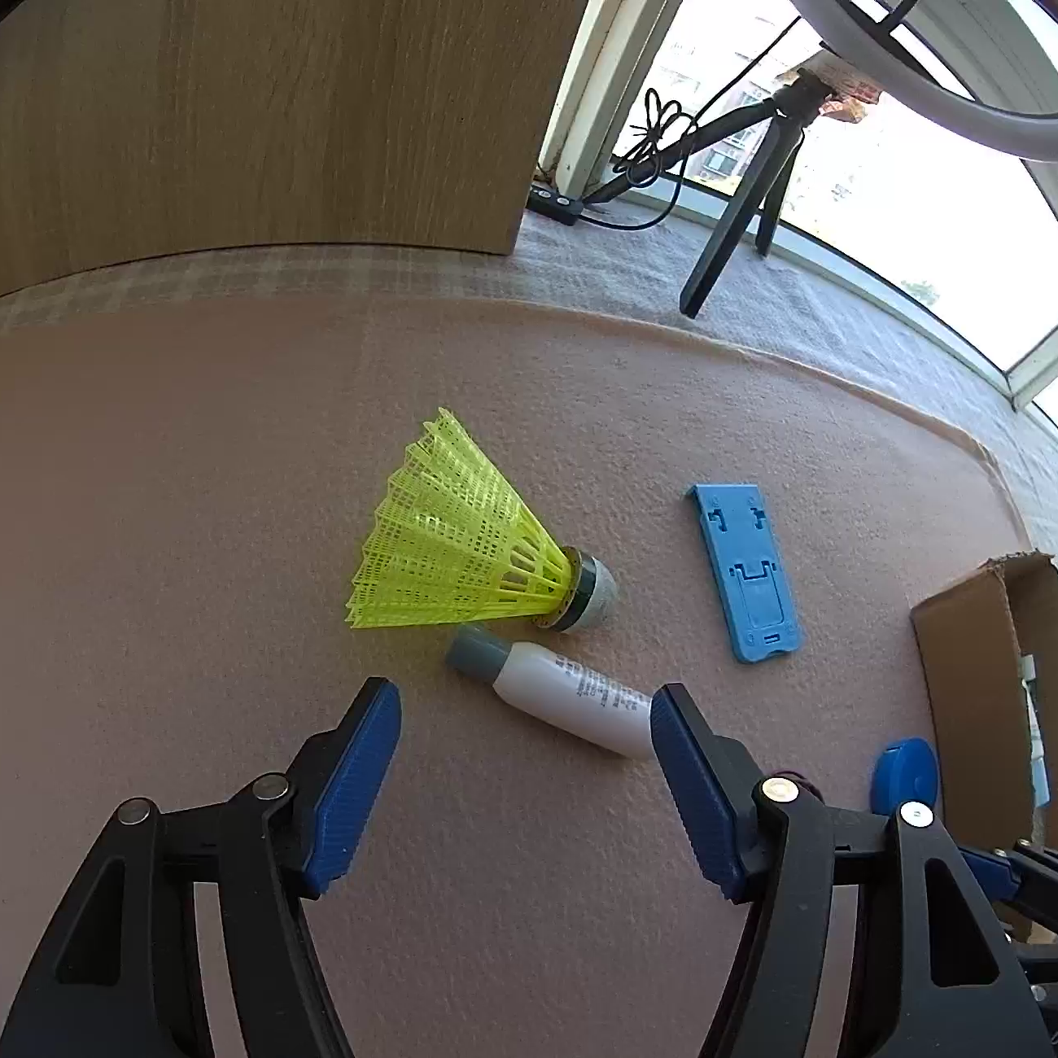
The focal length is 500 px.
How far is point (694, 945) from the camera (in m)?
0.131
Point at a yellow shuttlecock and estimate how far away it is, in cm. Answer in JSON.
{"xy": [459, 546], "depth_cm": 11.8}
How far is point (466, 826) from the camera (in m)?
0.134
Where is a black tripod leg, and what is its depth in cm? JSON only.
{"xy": [727, 237], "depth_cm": 24.2}
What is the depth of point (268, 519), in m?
0.156
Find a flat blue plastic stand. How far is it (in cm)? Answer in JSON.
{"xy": [748, 570], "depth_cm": 19.2}
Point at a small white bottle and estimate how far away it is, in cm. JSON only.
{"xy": [565, 692], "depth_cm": 14.1}
